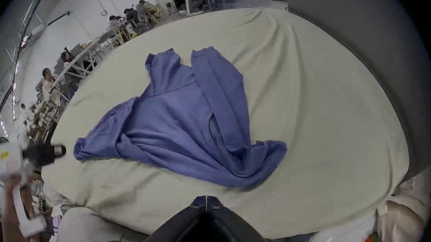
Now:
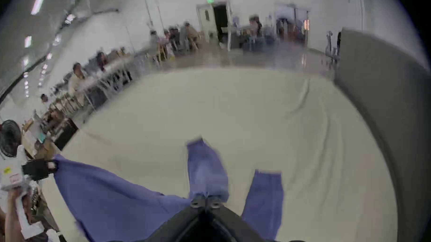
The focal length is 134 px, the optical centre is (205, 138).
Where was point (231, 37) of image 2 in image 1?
[188, 2]
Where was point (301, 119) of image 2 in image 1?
[251, 26]
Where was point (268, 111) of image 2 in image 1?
[222, 28]
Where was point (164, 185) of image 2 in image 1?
[143, 86]
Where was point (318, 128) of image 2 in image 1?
[268, 29]
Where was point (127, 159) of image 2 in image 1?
[111, 92]
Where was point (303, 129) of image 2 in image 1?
[254, 30]
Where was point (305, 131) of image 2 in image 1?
[256, 31]
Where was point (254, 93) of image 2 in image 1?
[209, 23]
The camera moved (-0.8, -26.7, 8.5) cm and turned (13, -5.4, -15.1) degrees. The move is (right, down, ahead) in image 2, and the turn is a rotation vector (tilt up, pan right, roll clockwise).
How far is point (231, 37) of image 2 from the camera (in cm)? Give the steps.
In image 1: (188, 2)
Lens distortion: too large to triangulate
Depth by eye ≈ 316.7 cm
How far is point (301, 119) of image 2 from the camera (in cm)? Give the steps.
In image 1: (251, 26)
Lens distortion: too large to triangulate
Depth by eye ≈ 46.8 cm
